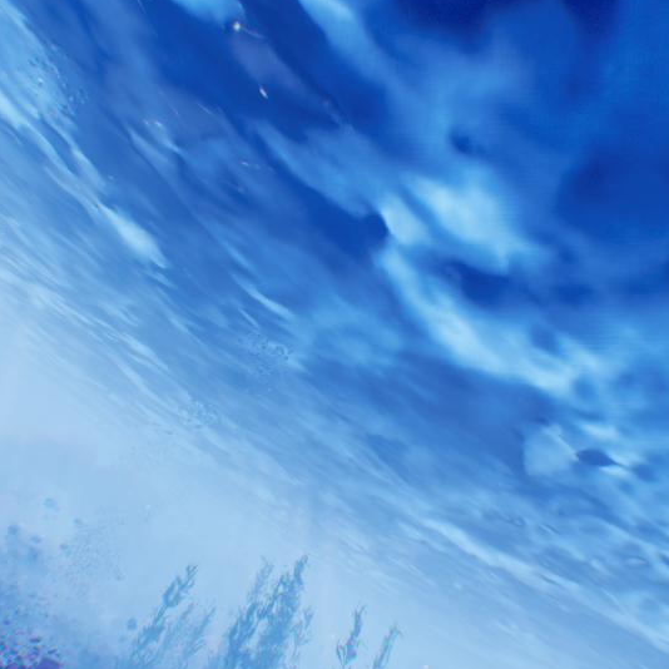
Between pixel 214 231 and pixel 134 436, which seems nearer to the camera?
pixel 214 231

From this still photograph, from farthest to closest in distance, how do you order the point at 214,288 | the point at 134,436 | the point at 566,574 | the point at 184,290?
the point at 134,436 → the point at 566,574 → the point at 184,290 → the point at 214,288

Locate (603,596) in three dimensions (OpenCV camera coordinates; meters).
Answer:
(10.68, 10.43, 15.56)

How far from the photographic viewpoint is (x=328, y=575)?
4876 cm

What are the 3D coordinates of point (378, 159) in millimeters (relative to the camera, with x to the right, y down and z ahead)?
(819, -3198, 7424)

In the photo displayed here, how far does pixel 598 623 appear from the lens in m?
17.7

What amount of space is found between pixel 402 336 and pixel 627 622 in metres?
16.6

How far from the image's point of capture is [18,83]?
1107 cm

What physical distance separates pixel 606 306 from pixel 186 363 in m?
18.0

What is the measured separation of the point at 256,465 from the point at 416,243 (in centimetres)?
2343

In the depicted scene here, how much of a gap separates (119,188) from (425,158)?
380 inches

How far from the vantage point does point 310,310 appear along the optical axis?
38.5 ft

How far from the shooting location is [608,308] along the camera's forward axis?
7.22m

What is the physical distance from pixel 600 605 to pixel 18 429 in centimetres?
4577

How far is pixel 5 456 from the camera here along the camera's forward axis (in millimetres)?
34116

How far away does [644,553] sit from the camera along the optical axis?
39.5 ft

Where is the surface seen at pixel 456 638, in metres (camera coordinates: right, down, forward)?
(11.52, 28.62, 36.92)

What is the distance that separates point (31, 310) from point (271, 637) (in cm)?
2559

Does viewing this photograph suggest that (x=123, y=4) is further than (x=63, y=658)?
No

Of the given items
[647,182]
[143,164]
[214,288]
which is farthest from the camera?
[214,288]

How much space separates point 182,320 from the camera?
16661mm

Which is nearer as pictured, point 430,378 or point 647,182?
point 647,182

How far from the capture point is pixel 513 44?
5.36 meters
